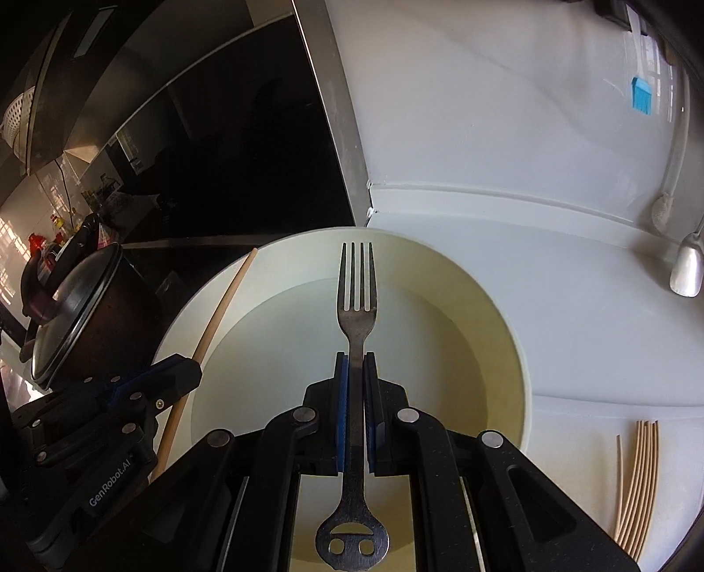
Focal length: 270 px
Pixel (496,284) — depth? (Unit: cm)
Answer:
26.3 centimeters
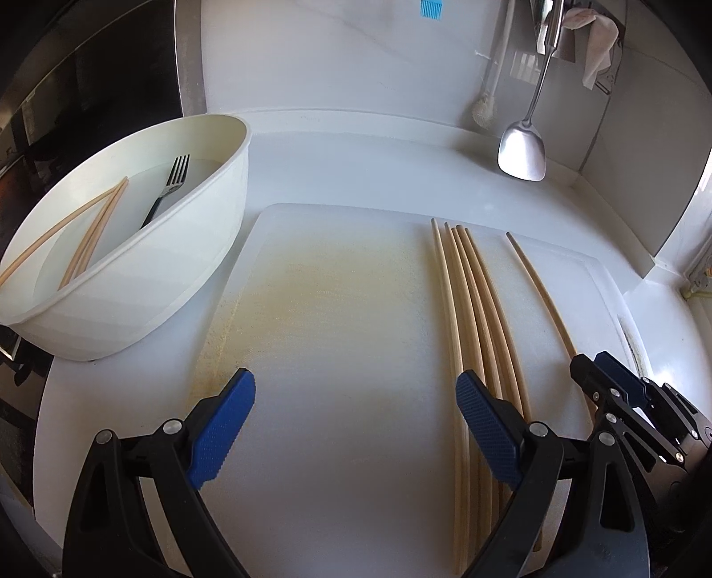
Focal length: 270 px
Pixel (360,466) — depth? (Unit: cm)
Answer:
10.7 centimeters
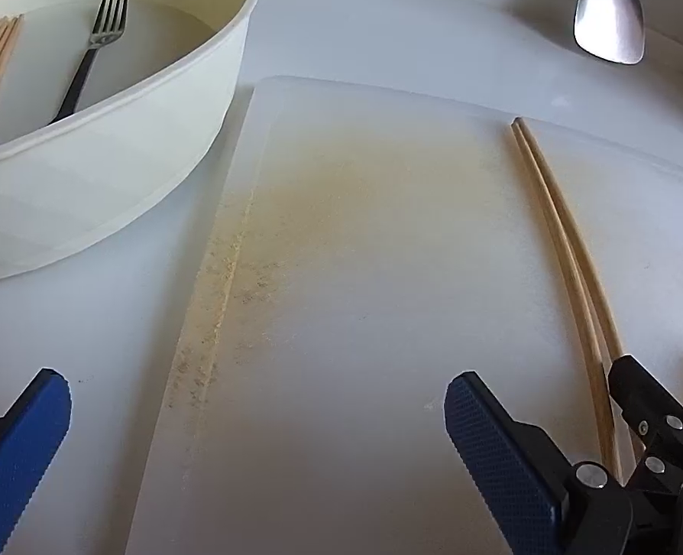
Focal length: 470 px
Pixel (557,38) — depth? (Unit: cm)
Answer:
41.4 centimeters
